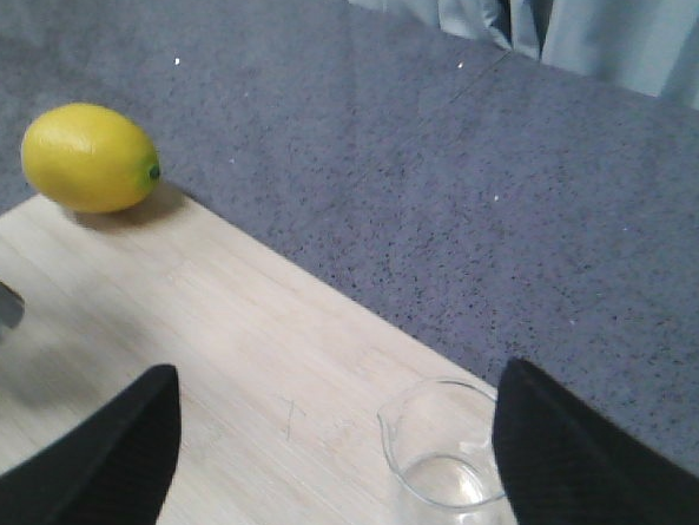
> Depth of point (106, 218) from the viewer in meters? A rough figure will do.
0.38 m
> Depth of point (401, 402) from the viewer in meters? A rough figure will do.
0.28 m
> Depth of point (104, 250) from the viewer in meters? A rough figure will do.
0.36 m
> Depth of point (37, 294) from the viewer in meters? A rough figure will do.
0.33 m
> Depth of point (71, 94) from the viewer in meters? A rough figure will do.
0.53 m
